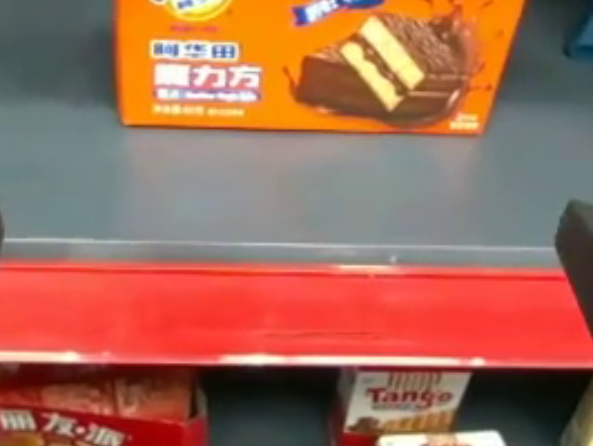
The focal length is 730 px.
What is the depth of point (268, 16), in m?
0.330
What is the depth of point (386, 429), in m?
0.638
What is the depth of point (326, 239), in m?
0.298
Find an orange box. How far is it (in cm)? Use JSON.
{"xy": [322, 3], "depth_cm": 32.6}
